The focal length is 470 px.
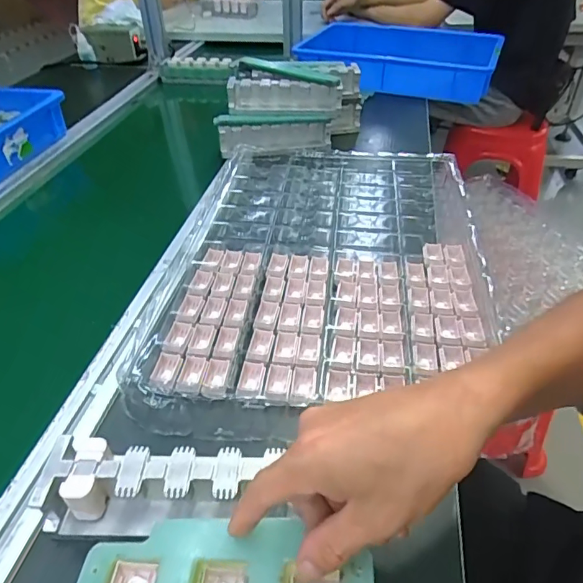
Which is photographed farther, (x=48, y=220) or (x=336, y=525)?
(x=48, y=220)

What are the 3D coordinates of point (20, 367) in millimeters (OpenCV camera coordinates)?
(-594, 167, 1030)

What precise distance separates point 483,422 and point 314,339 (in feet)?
0.765

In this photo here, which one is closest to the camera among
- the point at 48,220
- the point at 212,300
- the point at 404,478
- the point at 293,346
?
the point at 404,478

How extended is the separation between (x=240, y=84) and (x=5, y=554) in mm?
714

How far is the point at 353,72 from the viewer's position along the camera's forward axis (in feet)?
2.732

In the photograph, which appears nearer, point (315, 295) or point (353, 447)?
point (353, 447)

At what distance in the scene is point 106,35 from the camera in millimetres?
1203

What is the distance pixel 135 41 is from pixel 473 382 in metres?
1.308

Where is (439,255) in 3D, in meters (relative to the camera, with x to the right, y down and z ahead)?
(0.179, -0.043, 0.572)

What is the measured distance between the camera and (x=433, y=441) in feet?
0.777

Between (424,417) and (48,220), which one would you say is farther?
(48,220)

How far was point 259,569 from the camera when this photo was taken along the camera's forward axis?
0.896ft

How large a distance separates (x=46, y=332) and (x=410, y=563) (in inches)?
37.70

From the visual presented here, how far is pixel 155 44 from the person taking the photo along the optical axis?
119.0 centimetres

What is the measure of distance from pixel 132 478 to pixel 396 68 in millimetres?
949

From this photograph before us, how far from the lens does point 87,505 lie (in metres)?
0.333

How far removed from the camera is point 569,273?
85.2cm

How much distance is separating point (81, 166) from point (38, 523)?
89.2cm

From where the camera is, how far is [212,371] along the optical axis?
17.16 inches

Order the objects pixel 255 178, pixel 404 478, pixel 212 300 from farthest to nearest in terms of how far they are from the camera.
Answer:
1. pixel 255 178
2. pixel 212 300
3. pixel 404 478

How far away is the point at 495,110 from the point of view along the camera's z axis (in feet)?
4.839

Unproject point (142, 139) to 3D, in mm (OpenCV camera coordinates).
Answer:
(-386, -394, 1220)
